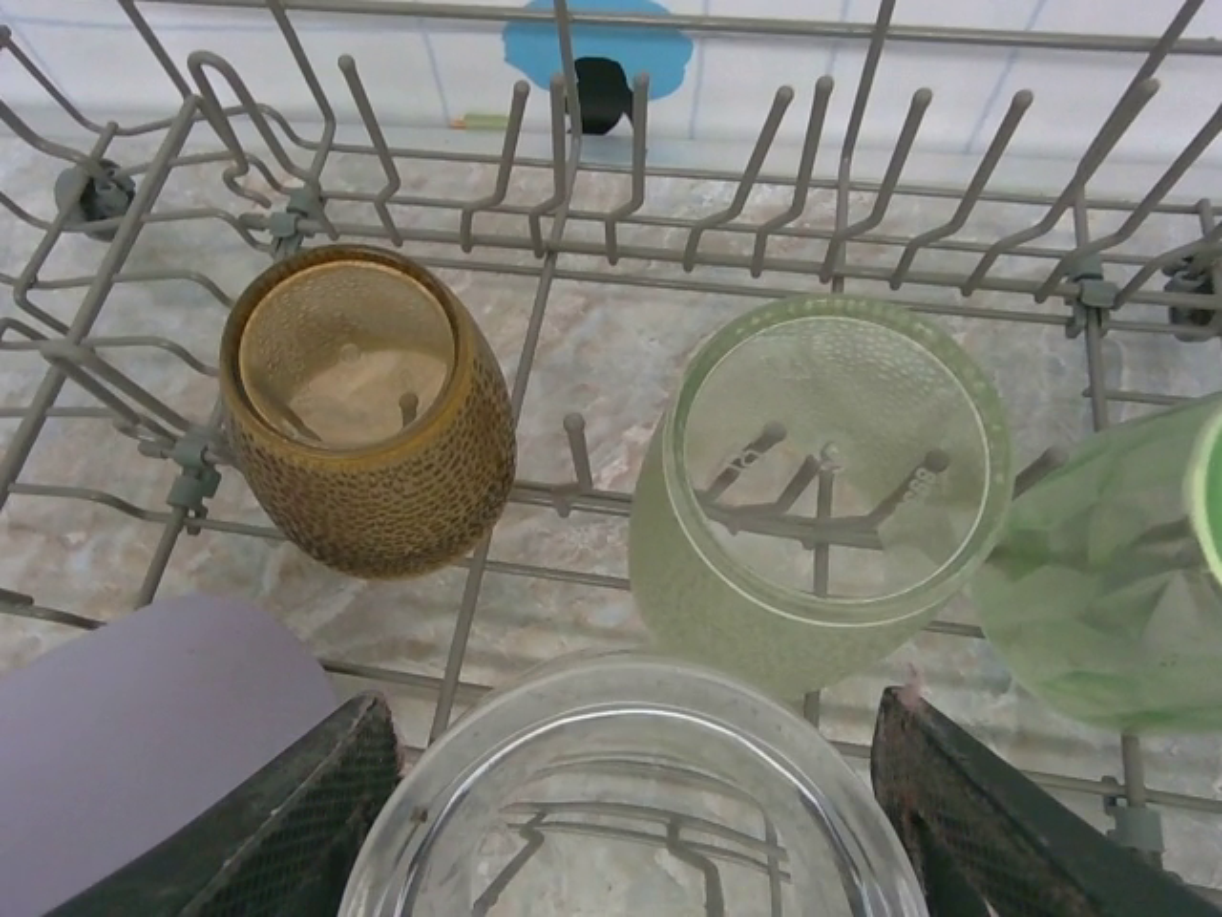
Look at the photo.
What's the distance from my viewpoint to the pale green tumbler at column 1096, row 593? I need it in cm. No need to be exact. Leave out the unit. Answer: 17
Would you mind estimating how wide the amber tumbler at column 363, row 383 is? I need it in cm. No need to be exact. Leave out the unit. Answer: 6
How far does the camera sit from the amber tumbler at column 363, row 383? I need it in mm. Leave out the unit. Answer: 151
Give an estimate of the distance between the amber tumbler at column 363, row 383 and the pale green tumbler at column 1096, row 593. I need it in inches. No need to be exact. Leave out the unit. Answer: 7
